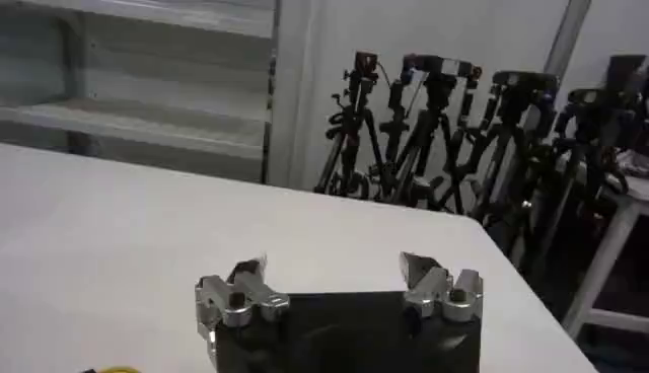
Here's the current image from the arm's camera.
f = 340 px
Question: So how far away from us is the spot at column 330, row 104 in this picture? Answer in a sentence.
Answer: From where the picture was taken, the spot at column 330, row 104 is about 150.4 centimetres away.

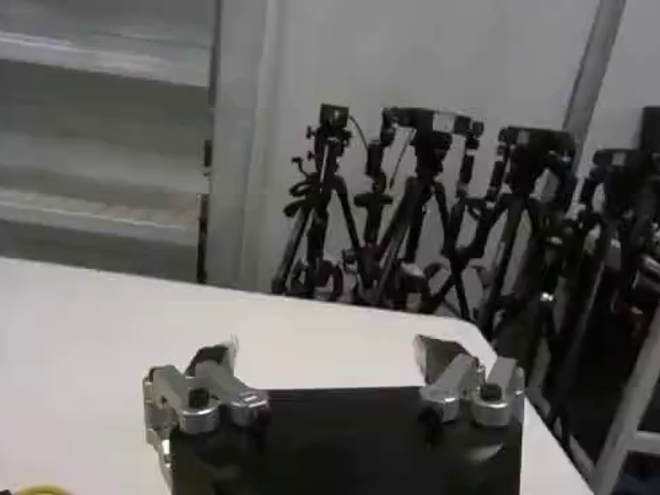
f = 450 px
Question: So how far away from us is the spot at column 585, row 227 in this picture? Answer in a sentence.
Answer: From where the picture was taken, the spot at column 585, row 227 is about 128.0 centimetres away.

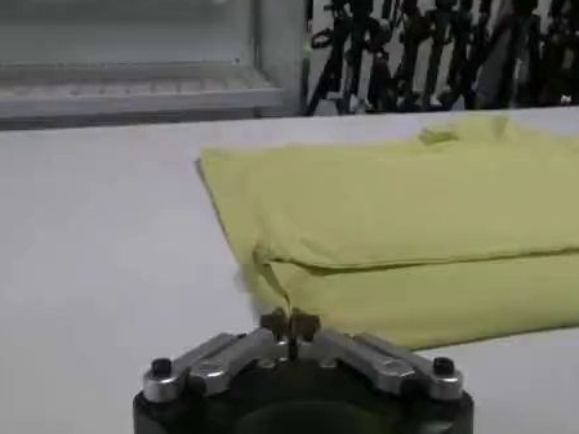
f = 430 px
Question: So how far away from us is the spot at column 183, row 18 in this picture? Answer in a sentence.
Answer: From where the picture was taken, the spot at column 183, row 18 is about 120.9 centimetres away.

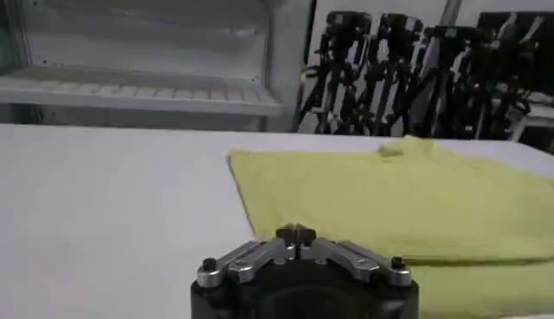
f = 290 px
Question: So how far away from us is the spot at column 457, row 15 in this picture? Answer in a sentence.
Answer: From where the picture was taken, the spot at column 457, row 15 is about 158.8 centimetres away.

